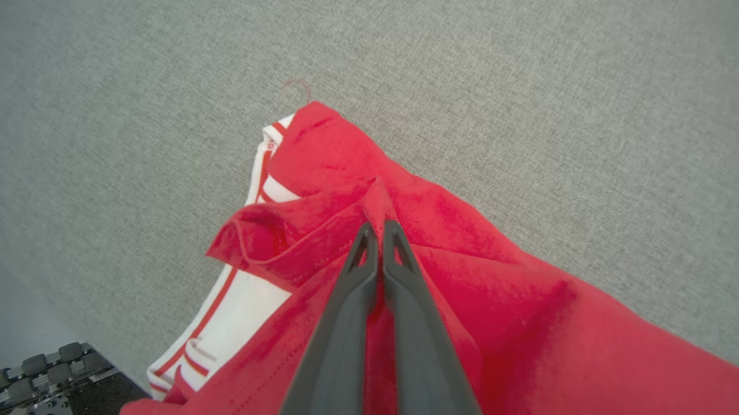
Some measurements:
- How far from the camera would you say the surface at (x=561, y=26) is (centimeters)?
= 15.3
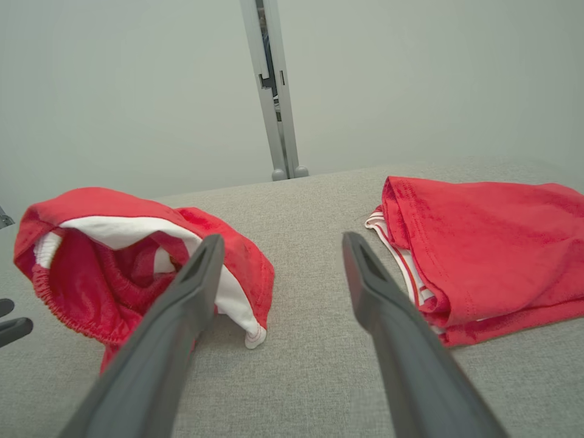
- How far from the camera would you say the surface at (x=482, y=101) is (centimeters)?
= 78.0
